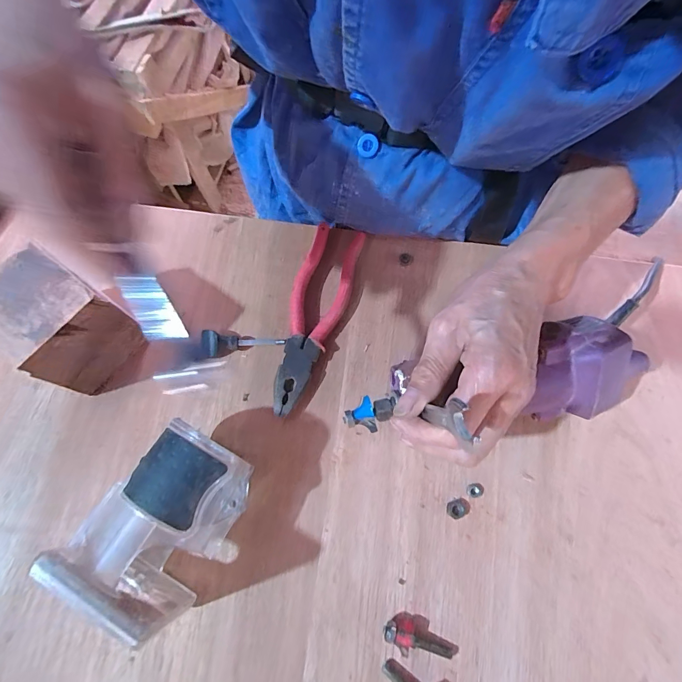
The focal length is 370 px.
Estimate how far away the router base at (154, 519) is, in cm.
25.2
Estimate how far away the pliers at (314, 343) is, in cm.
34.3
